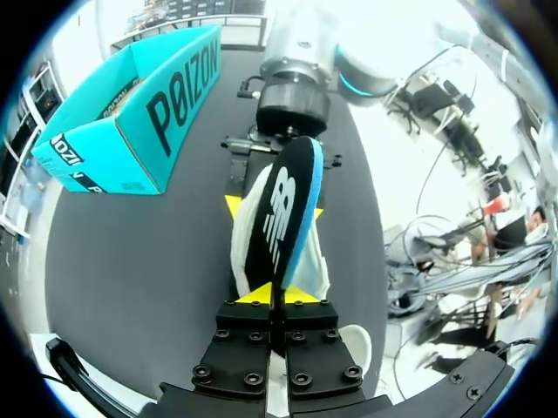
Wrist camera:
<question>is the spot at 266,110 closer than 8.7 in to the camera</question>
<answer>Yes.</answer>
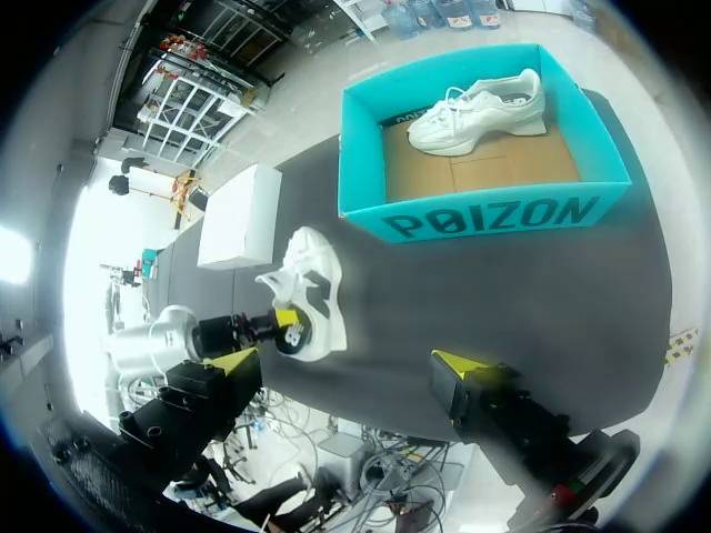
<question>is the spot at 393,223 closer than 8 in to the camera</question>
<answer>No.</answer>
